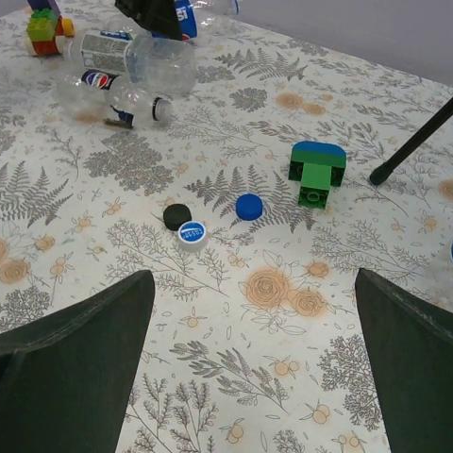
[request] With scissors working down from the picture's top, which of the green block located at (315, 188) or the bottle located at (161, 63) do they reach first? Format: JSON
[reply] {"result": "the bottle"}
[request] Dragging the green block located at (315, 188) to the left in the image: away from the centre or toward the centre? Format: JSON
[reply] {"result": "toward the centre"}
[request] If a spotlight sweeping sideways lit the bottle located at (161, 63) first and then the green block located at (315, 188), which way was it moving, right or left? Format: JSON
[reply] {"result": "right"}
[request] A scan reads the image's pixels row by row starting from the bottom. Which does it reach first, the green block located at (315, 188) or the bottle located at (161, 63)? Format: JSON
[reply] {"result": "the green block"}
